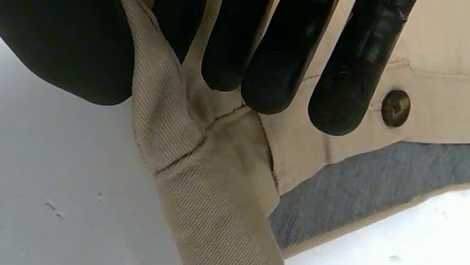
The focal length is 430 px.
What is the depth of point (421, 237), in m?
0.219
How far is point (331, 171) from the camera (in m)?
0.186
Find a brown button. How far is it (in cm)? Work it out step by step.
Location: (395, 107)
Edges: (395, 89), (395, 126)
Apparent span = 126 - 89 = 37 px
True span ≈ 1.9 cm
Depth = focal length × true span / apparent span = 430 × 1.9 / 37 = 22.1 cm
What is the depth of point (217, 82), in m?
0.134
